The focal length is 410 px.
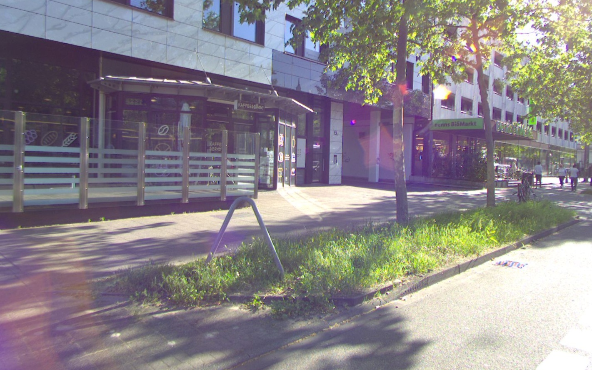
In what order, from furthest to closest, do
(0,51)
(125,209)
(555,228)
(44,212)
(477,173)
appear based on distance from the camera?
1. (477,173)
2. (0,51)
3. (555,228)
4. (125,209)
5. (44,212)

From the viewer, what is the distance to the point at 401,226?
7.12 m

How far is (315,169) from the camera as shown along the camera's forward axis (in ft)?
75.8

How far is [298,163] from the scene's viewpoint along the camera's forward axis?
795 inches

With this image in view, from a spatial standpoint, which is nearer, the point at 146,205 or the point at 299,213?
the point at 146,205

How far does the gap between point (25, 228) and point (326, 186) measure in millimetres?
13052

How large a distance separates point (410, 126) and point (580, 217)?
16518mm

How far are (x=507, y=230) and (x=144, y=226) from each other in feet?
23.4

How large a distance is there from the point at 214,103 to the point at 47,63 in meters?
5.32

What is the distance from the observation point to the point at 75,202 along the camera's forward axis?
8.31 meters

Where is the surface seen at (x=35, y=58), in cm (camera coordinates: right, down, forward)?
(-768, -358, 1162)

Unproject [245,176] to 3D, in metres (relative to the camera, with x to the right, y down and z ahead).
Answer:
(-1.42, -0.24, 11.48)

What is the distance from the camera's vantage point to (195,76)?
15.4 metres

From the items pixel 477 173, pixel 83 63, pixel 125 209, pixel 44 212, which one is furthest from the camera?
pixel 477 173

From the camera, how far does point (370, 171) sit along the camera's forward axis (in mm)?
25480

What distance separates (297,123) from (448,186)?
937 cm

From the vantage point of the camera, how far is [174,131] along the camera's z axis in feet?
43.3

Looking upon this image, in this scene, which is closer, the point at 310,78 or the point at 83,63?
the point at 83,63

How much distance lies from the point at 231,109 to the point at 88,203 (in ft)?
30.8

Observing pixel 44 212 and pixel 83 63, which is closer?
pixel 44 212

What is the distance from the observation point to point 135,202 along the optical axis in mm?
9255

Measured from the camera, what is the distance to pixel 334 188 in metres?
17.9

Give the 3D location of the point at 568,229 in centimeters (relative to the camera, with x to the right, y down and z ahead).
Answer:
(645, 101, 1025)
